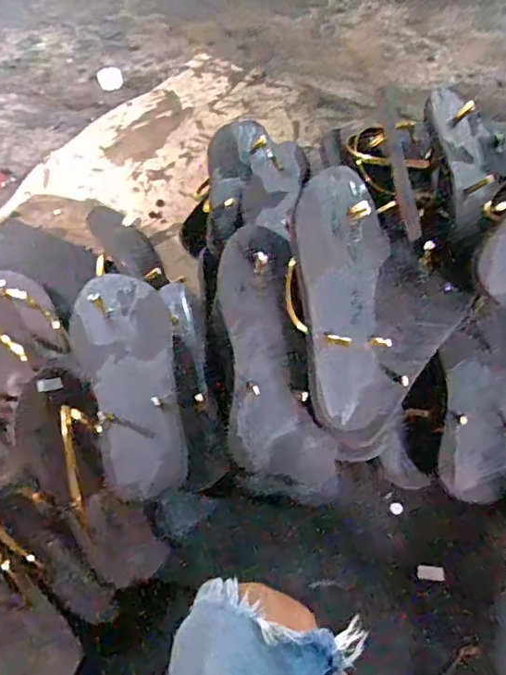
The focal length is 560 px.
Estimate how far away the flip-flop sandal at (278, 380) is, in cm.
59.0
